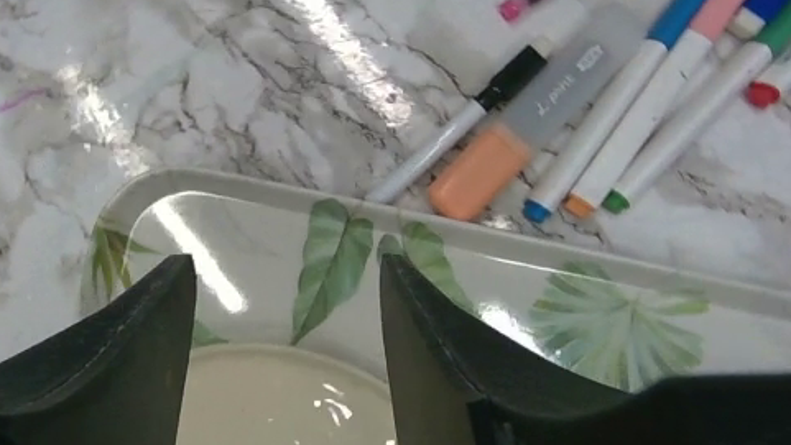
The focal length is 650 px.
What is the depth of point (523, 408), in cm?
6.3
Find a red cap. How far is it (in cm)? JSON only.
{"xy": [762, 96], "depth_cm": 27.1}
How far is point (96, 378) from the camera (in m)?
0.081
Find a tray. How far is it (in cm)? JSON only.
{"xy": [283, 255], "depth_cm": 30.2}
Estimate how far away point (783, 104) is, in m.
0.276
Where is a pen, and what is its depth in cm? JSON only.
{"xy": [517, 74], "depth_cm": 28.2}
